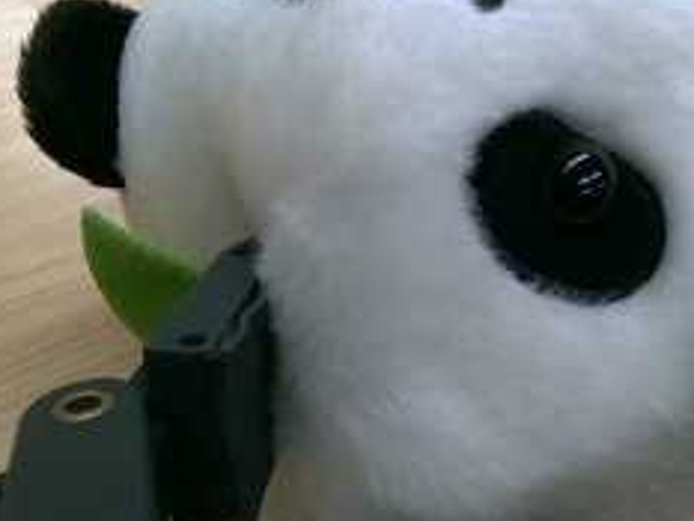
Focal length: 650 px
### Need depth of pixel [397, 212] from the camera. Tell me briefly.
Pixel [397, 212] lies at roughly 2.7 in from the camera.

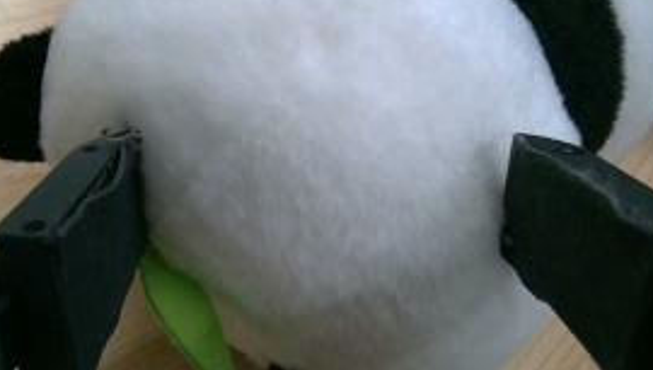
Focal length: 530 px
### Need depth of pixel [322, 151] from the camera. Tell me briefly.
Pixel [322, 151] lies at roughly 4.0 in from the camera.

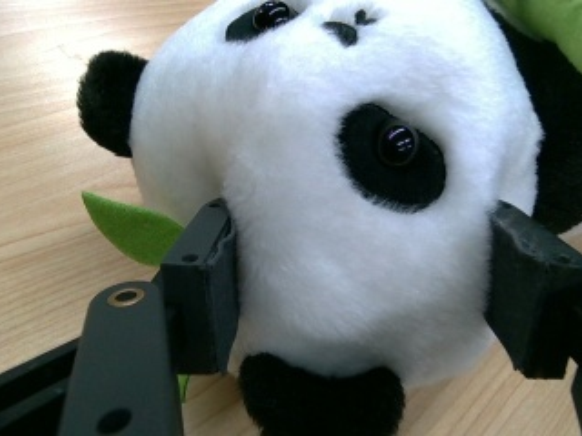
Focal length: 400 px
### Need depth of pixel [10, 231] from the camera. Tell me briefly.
Pixel [10, 231] lies at roughly 6.2 in from the camera.

